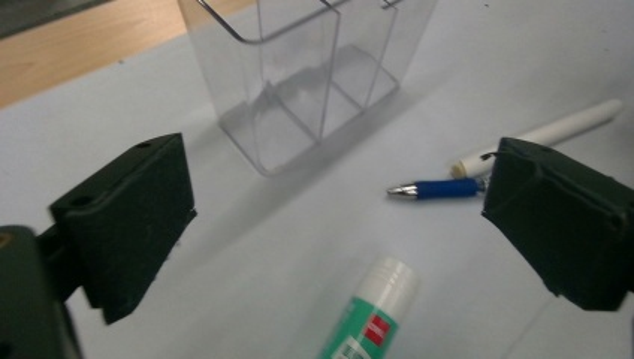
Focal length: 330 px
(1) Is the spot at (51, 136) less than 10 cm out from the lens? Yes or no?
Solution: No.
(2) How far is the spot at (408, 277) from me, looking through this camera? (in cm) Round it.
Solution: 16 cm.
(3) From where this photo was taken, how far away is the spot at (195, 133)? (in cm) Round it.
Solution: 21 cm.
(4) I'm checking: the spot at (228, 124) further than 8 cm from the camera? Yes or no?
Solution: Yes.
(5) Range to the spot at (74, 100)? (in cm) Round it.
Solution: 22 cm.
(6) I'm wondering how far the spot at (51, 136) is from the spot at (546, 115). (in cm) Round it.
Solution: 34 cm.
